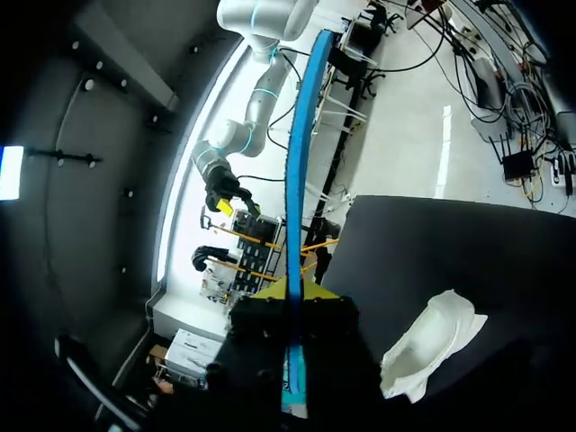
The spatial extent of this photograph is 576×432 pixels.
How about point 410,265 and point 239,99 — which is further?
point 239,99

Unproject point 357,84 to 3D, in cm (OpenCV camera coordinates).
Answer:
(112.7, -224.9, 271.3)

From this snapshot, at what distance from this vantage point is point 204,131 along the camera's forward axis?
2828mm

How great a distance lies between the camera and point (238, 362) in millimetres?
52

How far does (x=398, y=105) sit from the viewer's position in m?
1.79

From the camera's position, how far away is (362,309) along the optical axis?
43.3cm

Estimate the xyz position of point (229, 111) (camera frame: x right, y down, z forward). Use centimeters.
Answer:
(-112.6, -171.7, 284.4)

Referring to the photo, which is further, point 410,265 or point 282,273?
point 282,273

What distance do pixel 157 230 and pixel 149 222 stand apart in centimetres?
26.1

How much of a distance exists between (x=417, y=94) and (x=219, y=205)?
220.8cm

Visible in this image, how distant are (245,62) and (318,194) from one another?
9.660ft

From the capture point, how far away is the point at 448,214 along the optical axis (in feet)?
0.91

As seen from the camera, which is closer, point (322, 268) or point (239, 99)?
point (322, 268)

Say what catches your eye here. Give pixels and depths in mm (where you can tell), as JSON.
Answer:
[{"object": "insole", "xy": [292, 226]}, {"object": "white shoe", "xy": [432, 346]}, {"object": "black counter", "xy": [450, 244], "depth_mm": 255}]

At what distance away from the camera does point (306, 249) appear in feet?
8.42

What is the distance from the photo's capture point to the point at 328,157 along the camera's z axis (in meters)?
3.24

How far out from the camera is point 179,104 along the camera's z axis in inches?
94.29

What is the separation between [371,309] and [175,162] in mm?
3073
